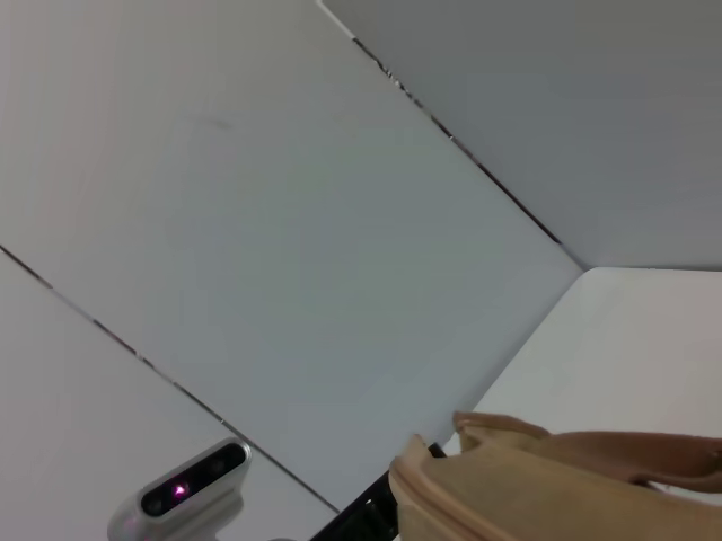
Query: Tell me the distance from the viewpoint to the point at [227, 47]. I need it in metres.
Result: about 0.717 metres
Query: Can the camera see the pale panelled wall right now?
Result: yes
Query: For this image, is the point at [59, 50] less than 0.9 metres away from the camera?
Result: yes
